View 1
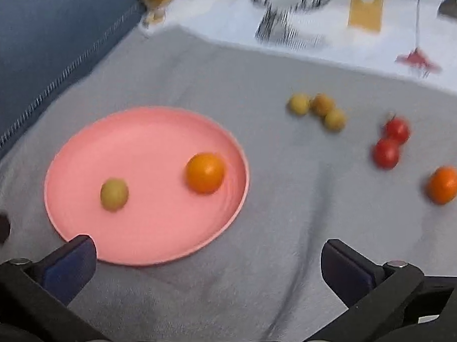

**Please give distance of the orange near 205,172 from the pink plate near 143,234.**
8.1 centimetres.

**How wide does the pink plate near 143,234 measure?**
19.9 centimetres.

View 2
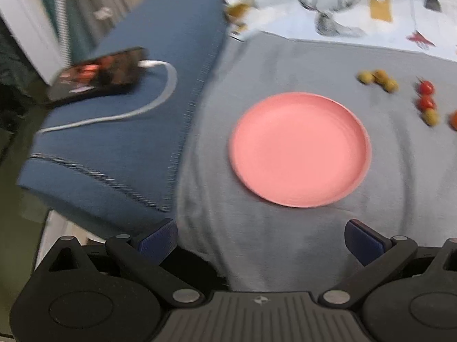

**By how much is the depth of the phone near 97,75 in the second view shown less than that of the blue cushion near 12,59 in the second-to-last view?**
10.5 centimetres.

